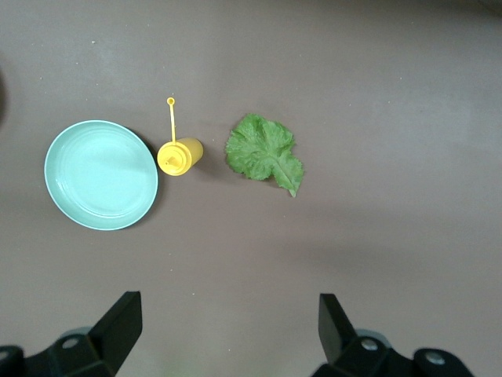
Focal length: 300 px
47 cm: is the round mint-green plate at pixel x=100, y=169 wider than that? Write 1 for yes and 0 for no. 0
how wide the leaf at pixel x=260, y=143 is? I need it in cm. 13.8 cm.
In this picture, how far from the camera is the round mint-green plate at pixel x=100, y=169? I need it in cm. 55.1 cm.
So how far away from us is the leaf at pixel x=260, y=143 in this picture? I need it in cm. 52.9 cm.
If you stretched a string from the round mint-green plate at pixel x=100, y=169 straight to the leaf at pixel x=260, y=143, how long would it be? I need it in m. 0.297 m.
